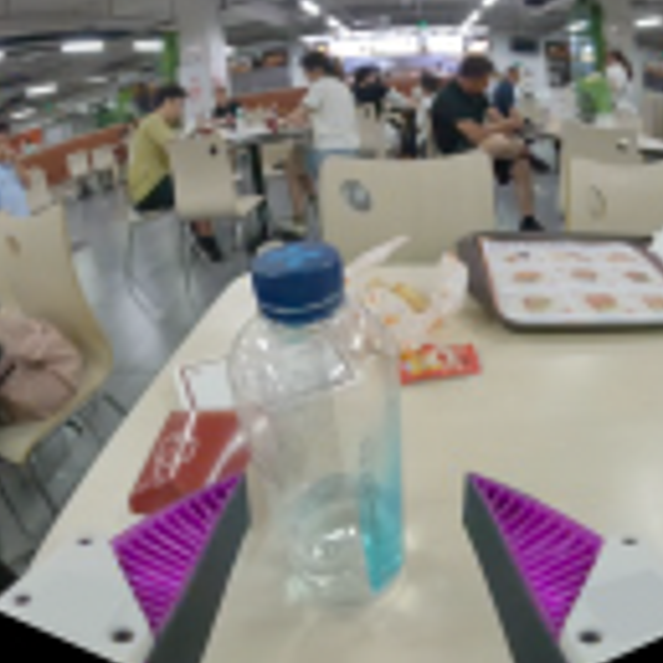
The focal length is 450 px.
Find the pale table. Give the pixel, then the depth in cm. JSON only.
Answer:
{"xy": [660, 465], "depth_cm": 27.1}

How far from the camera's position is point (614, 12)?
4414 millimetres

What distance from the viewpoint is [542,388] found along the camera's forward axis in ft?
1.240

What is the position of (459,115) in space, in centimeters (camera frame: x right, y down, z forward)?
(75.4, -129.2, 238.9)

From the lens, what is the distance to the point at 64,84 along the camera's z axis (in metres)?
5.824

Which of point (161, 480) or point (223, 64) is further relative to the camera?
point (223, 64)

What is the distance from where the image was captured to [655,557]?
7.2cm

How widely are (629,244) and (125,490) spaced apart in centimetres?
78.0

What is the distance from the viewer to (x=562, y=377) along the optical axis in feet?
1.268

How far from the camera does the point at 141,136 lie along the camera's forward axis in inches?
94.42

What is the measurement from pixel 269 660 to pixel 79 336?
1.038 m

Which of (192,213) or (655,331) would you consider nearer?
(655,331)

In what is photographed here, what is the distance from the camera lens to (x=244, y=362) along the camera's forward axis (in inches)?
6.29

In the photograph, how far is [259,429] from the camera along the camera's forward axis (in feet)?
0.538

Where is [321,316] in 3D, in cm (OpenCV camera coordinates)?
(-0.4, -0.5, 15.3)

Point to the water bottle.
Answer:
(310, 439)

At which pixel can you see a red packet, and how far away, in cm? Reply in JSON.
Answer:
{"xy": [182, 454], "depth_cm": 31.0}

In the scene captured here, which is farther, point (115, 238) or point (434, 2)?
point (434, 2)

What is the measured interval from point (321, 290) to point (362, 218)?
73.2 centimetres

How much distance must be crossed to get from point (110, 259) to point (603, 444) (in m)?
3.544

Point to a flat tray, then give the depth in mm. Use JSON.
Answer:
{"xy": [609, 280], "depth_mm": 526}
